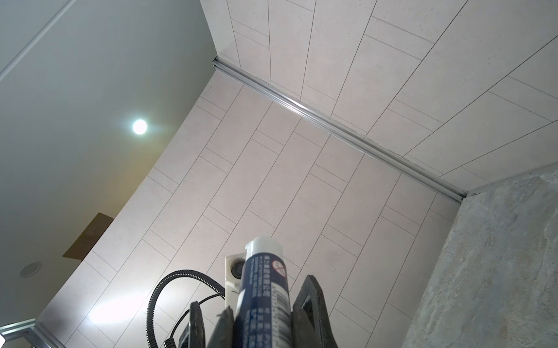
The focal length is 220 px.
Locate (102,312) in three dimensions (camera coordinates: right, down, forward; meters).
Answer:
(-0.561, 0.412, 0.629)

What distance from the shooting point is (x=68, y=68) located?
51.46 inches

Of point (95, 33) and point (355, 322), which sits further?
point (95, 33)

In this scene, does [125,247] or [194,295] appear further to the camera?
[125,247]

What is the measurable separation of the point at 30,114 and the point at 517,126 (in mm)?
2045

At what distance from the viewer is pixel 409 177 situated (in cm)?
76.2

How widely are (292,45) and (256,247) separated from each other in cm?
64.3

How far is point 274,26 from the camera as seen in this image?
634 millimetres

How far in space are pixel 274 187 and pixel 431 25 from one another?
524 millimetres

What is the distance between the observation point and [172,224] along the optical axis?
726mm

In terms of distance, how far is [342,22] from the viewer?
52.9 centimetres

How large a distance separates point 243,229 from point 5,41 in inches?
59.13

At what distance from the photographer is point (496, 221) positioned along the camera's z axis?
1.714 ft

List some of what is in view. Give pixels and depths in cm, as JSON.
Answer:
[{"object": "glue stick", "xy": [264, 290], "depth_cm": 9.3}]

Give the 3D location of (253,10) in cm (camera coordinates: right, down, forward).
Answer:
(-7.3, -40.5, 62.9)

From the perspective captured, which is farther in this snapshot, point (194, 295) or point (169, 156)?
point (169, 156)

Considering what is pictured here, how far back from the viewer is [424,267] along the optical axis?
67.4 centimetres

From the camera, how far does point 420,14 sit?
0.443 m
